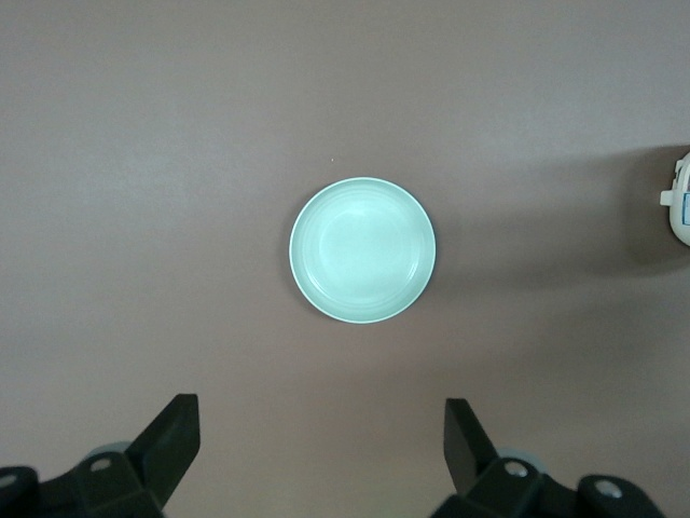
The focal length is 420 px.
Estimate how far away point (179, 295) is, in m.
0.545
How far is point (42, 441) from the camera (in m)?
0.571
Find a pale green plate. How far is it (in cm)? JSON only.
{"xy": [362, 245], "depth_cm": 53.9}
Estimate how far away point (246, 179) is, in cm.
52.6
